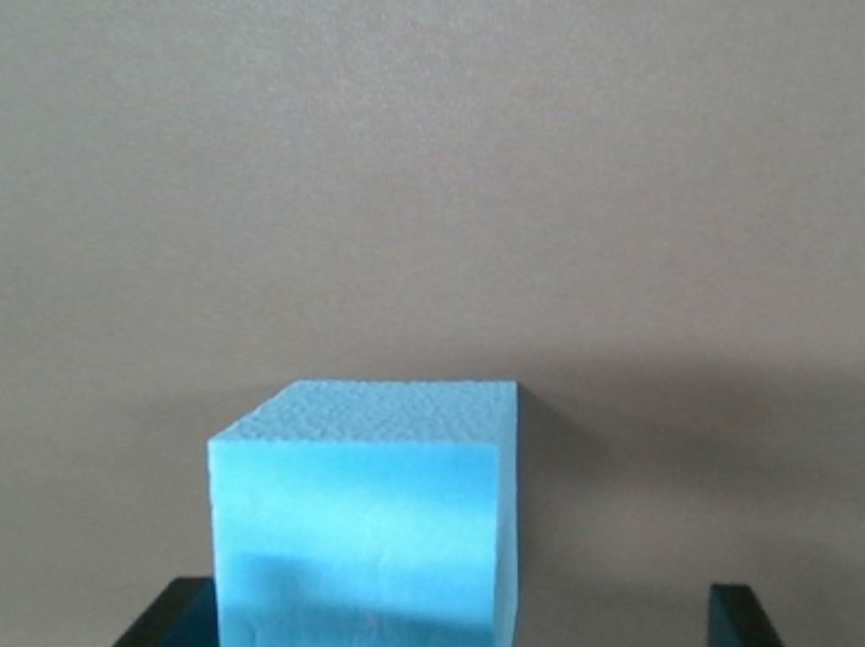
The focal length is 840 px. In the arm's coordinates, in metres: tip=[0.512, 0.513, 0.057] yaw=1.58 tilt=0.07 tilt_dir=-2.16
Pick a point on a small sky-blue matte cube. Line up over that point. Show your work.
Small sky-blue matte cube: at (369, 563)
Going straight down, the gripper lands at: (470, 600)
Offset right in the image ≈ -0.018 m
Offset up in the image ≈ 0.010 m
Image right, in the arm's axes = (cos(yaw), sin(yaw)) = (cos(1.58), sin(1.58)) = (-0.009, 1.000)
Image up, in the arm's axes = (-sin(yaw), cos(yaw)) = (-1.000, -0.009)
Move = offset right * image right + offset up * image up = -0.018 * (-0.009, 1.000) + 0.010 * (-1.000, -0.009) = (-0.010, -0.018) m
New position = tip + move = (0.512, 0.513) + (-0.010, -0.018) = (0.502, 0.495) m
Distance to move = sqrt((-0.010)^2 + (-0.018)^2) = 0.021 m
Lined up before the move (within 0.02 m)? 0.021 >= 0.02, so no
